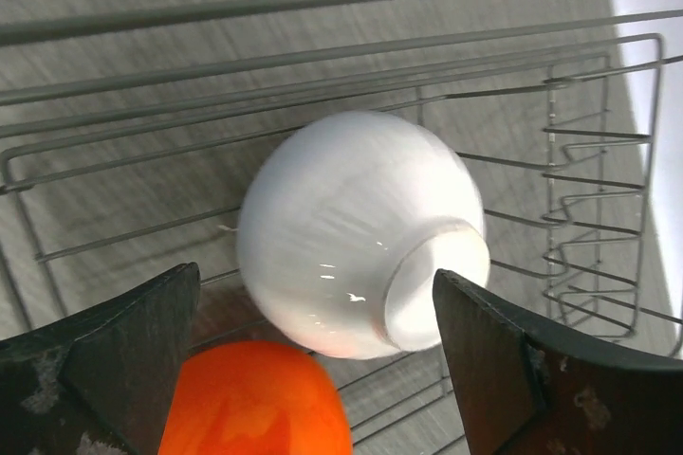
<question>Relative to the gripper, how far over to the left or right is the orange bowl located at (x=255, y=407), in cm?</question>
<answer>Close to 2.4 cm to the left.</answer>
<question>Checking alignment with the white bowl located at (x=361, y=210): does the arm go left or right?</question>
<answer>That's right.</answer>
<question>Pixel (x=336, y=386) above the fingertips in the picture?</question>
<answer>No.</answer>
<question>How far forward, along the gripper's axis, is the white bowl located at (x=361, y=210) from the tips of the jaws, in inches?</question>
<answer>Roughly 0.7 in.</answer>
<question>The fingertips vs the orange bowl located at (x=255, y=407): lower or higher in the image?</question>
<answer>The fingertips are higher in the image.</answer>
